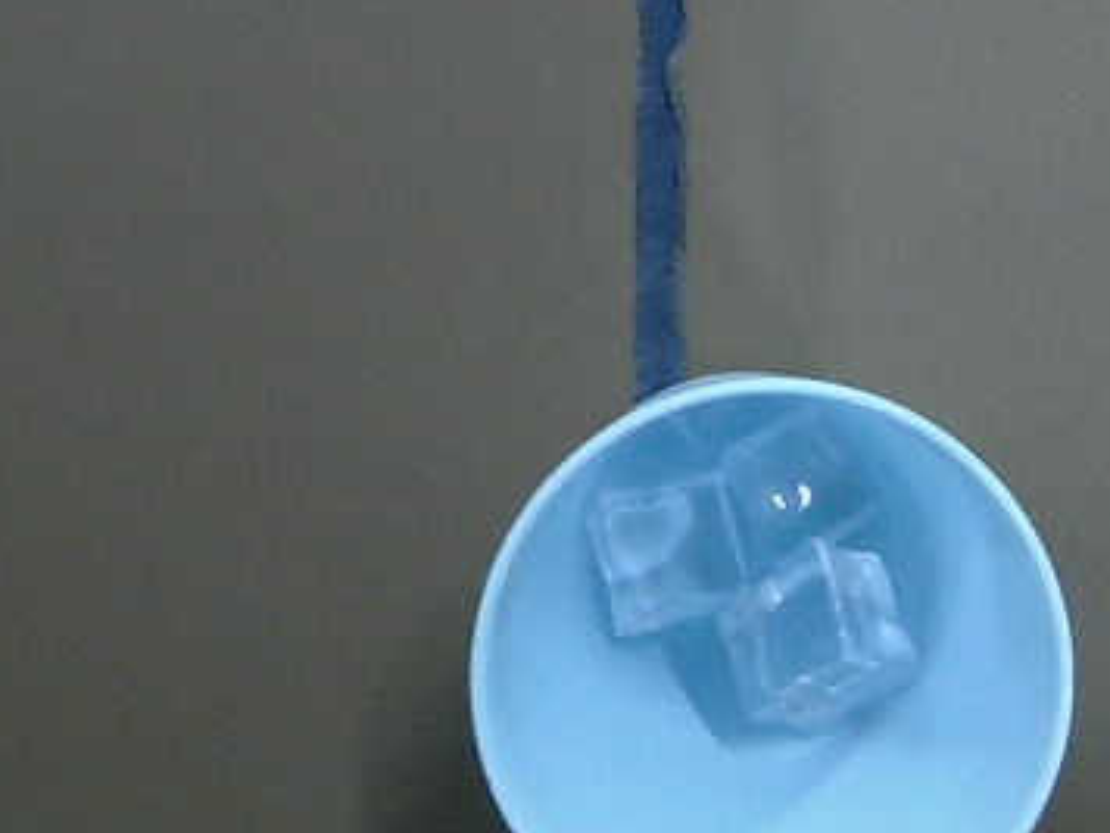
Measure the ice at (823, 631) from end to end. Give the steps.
True size: about 3.2 cm
Endpoints: (733, 666), (894, 605)
Apparent size = sqrt((894 - 733)^2 + (666 - 605)^2) = 172 px
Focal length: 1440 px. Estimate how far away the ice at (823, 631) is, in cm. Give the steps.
Depth = focal length * true size / apparent size = 1440 * 3.2 / 172 = 26.8 cm
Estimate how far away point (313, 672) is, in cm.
26.7
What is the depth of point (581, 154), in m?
0.27
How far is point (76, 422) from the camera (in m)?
0.27
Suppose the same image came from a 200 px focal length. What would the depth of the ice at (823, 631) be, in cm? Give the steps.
Depth = focal length * true size / apparent size = 200 * 3.2 / 172 = 3.7 cm
